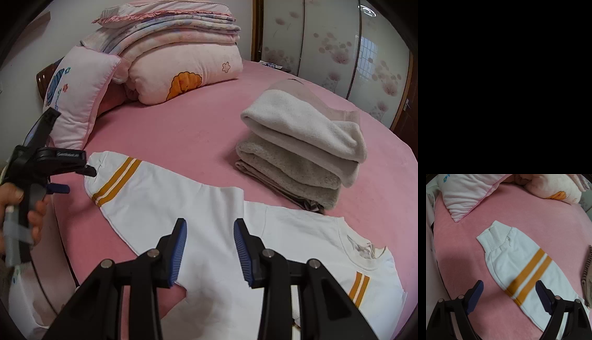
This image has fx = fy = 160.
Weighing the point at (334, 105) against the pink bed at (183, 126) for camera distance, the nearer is the pink bed at (183, 126).
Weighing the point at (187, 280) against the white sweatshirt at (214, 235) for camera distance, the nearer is the point at (187, 280).
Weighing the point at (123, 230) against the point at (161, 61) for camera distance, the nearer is the point at (123, 230).
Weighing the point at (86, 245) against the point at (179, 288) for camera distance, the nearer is the point at (179, 288).
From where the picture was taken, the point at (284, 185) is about 27.8cm away.
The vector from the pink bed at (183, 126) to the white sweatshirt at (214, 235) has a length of 32.9cm.
